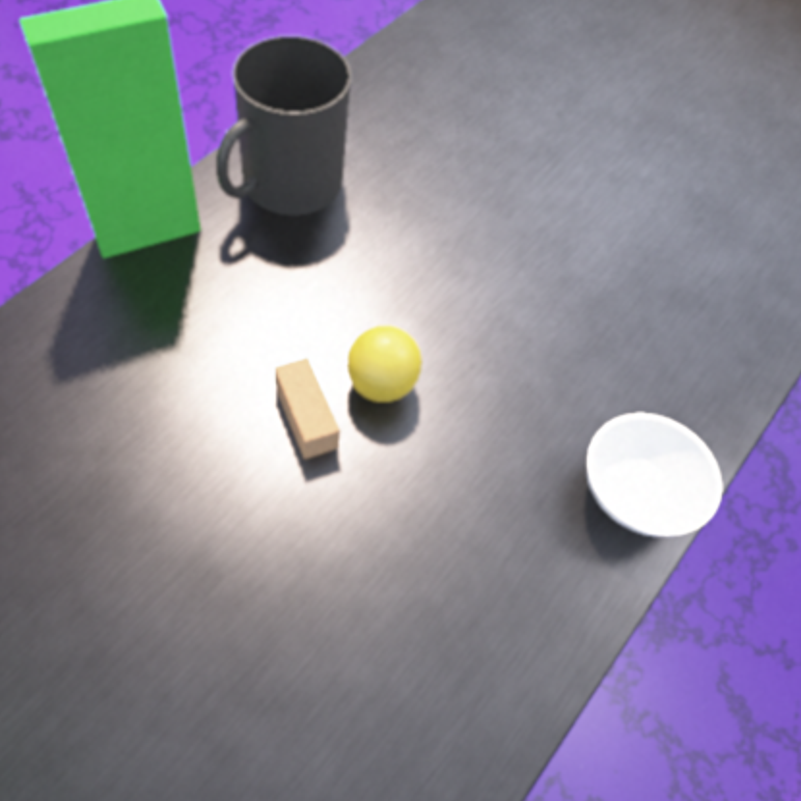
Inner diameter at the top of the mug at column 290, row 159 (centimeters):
9.0
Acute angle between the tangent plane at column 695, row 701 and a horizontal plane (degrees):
0
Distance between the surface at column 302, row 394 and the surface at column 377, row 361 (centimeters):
6.0
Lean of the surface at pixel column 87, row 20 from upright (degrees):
90
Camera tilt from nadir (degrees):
32
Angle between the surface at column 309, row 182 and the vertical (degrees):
1
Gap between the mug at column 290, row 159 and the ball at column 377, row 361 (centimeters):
15.7
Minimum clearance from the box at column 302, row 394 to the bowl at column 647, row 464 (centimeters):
17.4
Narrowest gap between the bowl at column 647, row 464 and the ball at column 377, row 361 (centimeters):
13.1
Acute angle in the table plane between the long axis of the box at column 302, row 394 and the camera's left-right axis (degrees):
66
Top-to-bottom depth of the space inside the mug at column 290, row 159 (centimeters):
9.9
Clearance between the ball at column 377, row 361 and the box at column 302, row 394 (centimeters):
2.2
